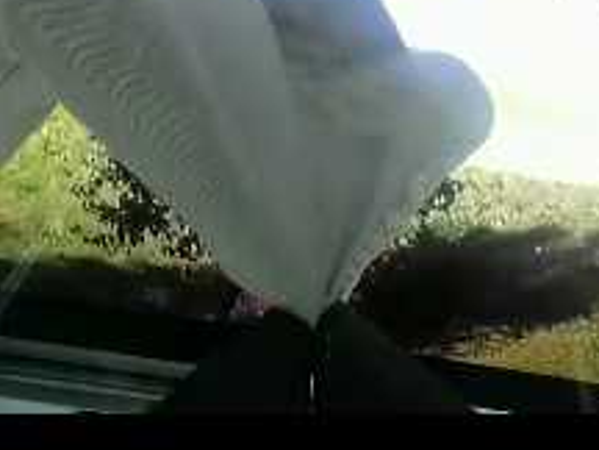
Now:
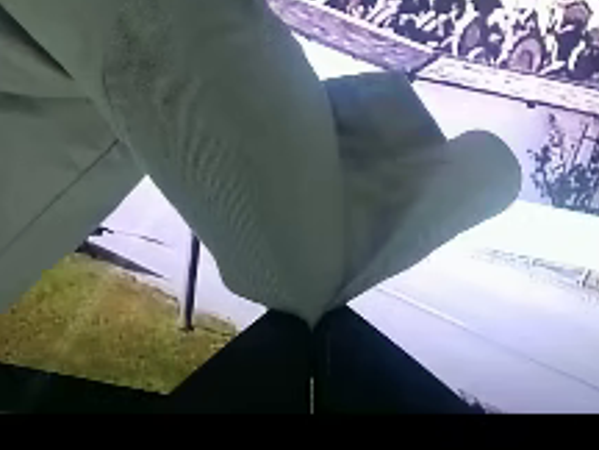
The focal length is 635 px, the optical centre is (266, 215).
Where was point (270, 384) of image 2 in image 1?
on the gripper
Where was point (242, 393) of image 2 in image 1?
on the gripper
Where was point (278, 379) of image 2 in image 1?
on the gripper
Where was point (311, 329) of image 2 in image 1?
on the gripper
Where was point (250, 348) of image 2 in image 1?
on the gripper
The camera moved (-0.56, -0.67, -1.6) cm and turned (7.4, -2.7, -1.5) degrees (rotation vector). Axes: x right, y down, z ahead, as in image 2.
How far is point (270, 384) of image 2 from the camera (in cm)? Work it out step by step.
Same point in image 1: it moves with the camera, so can't triangulate
Estimated depth ≈ 11.1 cm
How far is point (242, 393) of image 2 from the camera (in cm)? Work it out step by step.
Same point in image 1: it moves with the camera, so can't triangulate
Estimated depth ≈ 10.6 cm
